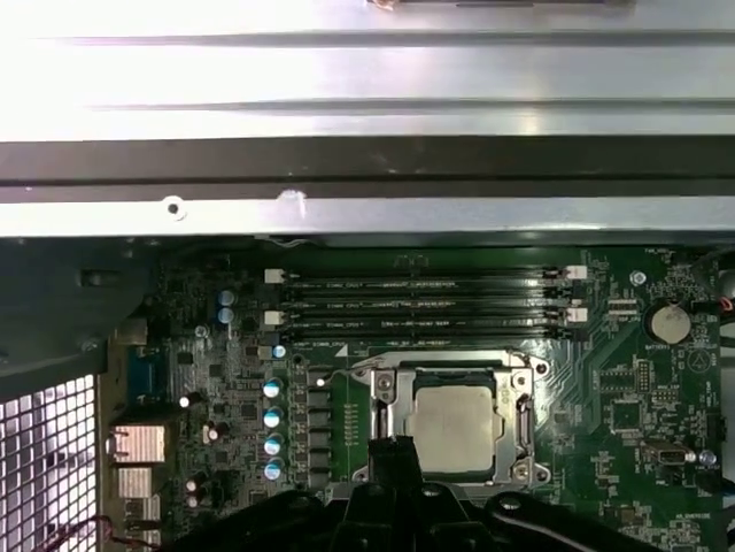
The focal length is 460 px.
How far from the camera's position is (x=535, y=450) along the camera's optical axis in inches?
9.29

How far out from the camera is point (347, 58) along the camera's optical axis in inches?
10.24

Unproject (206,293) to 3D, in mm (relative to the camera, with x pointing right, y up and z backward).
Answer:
(-83, -7, -236)

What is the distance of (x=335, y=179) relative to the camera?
3.43 inches

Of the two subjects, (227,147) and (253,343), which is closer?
(227,147)

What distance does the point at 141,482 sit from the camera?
0.208m

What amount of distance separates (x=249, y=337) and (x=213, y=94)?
14.0cm

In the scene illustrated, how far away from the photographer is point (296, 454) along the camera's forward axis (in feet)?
0.770

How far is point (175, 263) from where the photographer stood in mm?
237

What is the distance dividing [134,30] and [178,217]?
9.32 inches

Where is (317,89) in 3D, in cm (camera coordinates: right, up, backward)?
(-2.7, 11.0, -26.0)

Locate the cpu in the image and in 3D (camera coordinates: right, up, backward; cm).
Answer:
(457, 427), at (4.6, -7.3, -22.8)

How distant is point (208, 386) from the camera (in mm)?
236

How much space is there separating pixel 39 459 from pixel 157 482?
63mm

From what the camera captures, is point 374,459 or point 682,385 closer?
point 374,459

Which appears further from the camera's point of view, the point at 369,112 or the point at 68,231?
the point at 369,112

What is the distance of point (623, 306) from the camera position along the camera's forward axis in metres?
0.237

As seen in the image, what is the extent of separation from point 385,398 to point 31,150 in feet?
0.605
